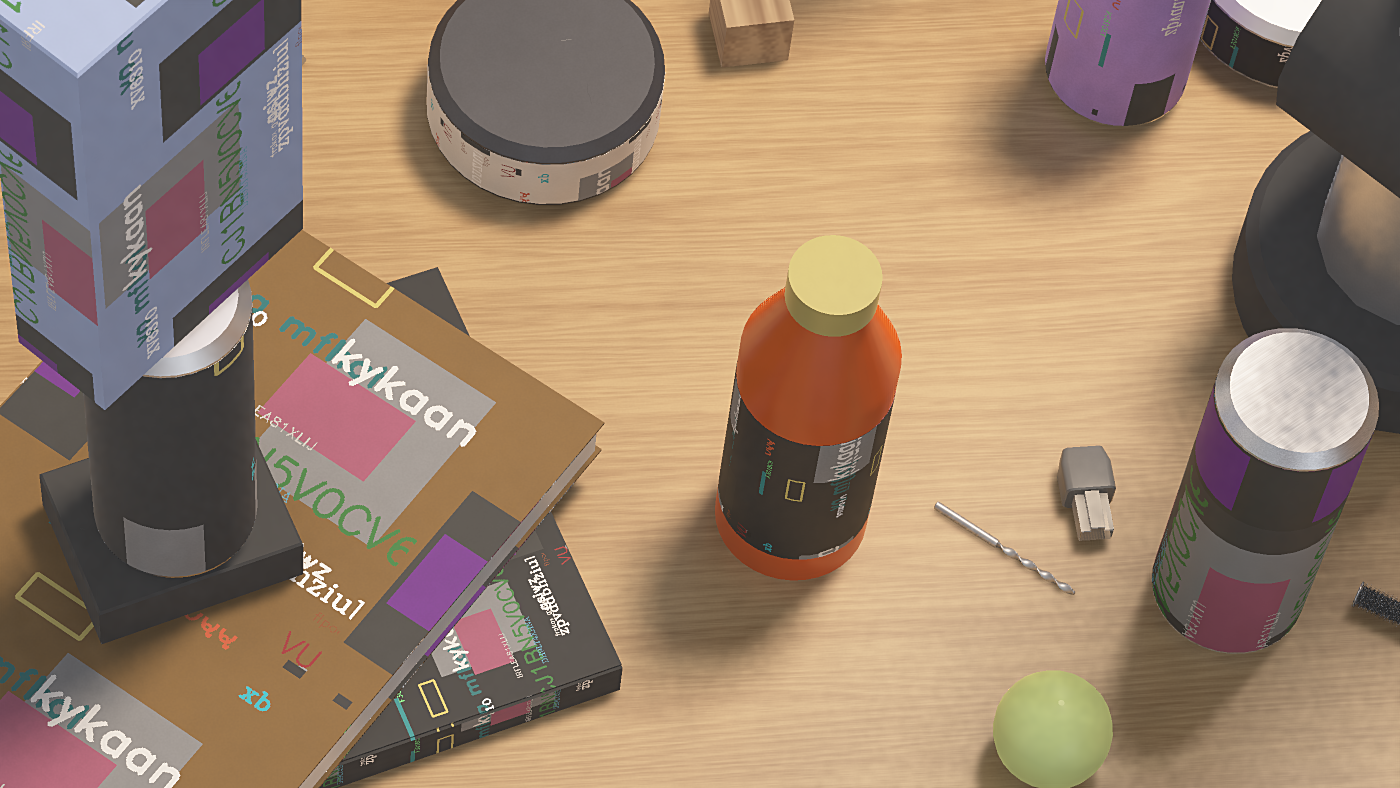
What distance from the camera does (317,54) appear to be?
160.6cm

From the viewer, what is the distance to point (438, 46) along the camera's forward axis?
1570 millimetres

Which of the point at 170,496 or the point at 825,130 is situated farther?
the point at 825,130

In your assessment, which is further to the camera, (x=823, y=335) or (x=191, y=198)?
(x=823, y=335)

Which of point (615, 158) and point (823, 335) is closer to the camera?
point (823, 335)

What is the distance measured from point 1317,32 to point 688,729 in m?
0.313

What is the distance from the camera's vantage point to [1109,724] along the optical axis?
4.775ft

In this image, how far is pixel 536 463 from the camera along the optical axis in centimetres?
148.3

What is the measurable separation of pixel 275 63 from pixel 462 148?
0.317 m

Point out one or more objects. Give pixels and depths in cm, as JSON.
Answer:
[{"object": "can", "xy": [181, 451], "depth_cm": 135.3}, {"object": "plug", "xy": [1088, 490], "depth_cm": 152.1}]

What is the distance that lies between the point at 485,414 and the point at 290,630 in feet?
0.346

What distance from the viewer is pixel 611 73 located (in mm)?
1569

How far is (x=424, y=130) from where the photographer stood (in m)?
1.593

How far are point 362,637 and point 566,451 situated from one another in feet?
0.324

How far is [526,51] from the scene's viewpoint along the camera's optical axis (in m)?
1.571

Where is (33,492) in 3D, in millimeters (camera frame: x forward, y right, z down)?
(1463, -222, 33)

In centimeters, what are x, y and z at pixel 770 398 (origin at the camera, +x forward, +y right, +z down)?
(141.8, 2.3, 0.1)

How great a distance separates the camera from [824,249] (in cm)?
139.5
